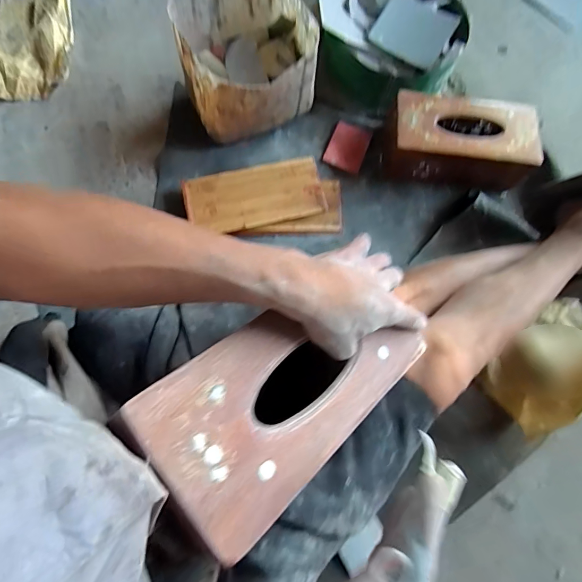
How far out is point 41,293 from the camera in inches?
10.15

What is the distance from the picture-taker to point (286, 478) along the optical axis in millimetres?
276

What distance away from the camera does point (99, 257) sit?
24.6 centimetres

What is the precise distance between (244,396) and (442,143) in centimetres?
59.2

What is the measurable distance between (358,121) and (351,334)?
60.7 cm

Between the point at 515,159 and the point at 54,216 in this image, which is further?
the point at 515,159

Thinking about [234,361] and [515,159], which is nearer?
[234,361]

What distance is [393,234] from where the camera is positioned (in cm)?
73.2

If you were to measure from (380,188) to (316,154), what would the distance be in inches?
5.62

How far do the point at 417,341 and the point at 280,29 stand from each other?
0.626 meters

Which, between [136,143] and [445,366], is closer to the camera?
[445,366]

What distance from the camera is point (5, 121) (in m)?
0.794

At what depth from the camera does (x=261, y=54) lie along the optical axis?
0.709 metres

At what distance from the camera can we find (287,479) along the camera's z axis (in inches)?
10.88

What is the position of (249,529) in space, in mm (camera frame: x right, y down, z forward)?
(-27, 155, 253)

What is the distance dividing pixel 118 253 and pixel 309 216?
50.8cm

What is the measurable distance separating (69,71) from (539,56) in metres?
0.975

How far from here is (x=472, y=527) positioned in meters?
0.620

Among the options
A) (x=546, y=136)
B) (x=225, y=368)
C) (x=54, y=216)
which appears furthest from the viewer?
(x=546, y=136)

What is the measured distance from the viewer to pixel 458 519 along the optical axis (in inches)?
24.21

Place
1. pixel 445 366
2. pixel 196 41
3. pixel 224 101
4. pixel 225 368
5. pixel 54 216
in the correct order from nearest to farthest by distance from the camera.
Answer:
pixel 54 216 < pixel 225 368 < pixel 445 366 < pixel 224 101 < pixel 196 41

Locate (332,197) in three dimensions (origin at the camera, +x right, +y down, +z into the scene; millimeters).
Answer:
(78, -177, 739)

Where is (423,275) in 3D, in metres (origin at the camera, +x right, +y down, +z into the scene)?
(0.190, -0.022, 0.557)
